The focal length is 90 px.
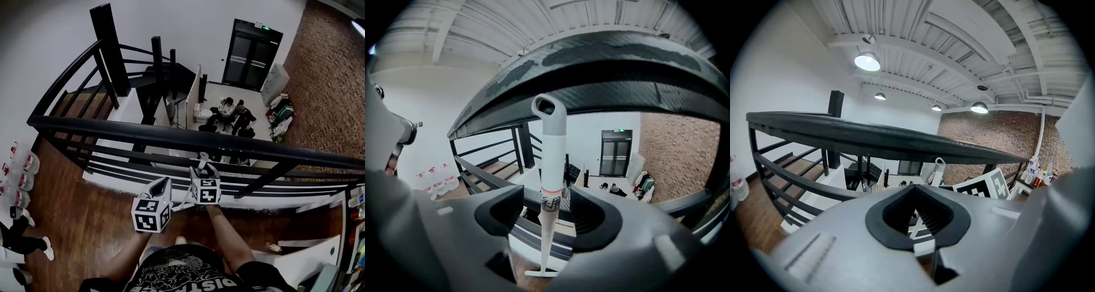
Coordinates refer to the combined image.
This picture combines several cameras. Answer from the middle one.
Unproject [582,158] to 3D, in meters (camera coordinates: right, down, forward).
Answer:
(2.275, 0.883, 5.166)

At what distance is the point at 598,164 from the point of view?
4942 mm

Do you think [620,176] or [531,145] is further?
[620,176]

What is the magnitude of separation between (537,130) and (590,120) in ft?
9.98

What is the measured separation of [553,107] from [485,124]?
0.458 ft

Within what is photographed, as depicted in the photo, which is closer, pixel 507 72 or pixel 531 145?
pixel 507 72

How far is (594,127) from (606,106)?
5261mm

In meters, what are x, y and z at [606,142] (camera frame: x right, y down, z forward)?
(3.603, -0.087, 4.567)

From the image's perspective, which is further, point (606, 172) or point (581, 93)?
point (606, 172)

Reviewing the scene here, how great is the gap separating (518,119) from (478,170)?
34.2 cm

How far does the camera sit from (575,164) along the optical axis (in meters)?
5.42

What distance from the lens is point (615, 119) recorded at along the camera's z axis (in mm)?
3919

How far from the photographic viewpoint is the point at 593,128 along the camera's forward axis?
4.55 metres

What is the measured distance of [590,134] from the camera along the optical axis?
468.4cm

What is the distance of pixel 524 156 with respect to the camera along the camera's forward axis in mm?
1566

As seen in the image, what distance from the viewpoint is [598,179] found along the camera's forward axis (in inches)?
192.77

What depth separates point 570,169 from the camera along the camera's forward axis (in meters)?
4.85

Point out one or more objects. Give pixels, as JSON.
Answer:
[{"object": "broom handle", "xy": [551, 171]}, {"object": "railing", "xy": [621, 74]}]
